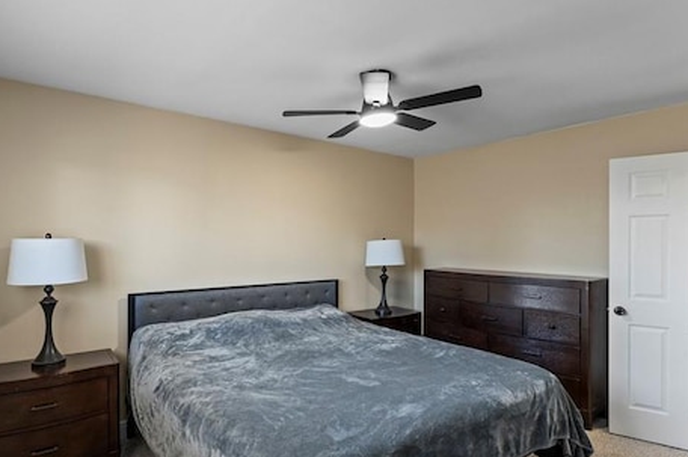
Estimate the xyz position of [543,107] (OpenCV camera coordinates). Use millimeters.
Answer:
(1529, -931, 3580)

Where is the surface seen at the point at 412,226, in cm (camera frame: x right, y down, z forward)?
(81, -1, 541)

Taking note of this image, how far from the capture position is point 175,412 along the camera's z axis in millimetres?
1933

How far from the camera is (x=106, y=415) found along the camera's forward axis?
7.95ft

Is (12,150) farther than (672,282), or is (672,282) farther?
(672,282)

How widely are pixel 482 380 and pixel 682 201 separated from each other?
7.23 ft

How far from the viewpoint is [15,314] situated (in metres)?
2.55

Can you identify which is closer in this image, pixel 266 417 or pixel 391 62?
pixel 266 417

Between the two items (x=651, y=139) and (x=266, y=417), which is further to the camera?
(x=651, y=139)

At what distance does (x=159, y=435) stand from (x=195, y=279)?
1536 millimetres

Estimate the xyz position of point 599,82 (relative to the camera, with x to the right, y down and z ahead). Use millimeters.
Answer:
(1655, -953, 3070)

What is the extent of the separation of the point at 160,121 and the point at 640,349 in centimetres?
409

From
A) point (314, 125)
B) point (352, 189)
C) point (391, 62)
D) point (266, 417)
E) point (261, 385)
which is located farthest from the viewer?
point (352, 189)

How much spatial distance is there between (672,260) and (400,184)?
8.70 feet

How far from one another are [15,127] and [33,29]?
36.0 inches

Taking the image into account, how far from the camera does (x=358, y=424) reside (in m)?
1.72

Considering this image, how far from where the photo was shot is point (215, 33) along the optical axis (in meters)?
2.16

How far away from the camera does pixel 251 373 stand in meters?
2.30

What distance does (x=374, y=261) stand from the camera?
14.6 ft

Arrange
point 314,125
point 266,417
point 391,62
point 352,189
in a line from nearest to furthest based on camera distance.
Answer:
point 266,417
point 391,62
point 314,125
point 352,189

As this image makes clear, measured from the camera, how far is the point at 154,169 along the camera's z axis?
323 cm

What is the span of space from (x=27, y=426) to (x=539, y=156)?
460 cm

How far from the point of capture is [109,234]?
9.75 feet
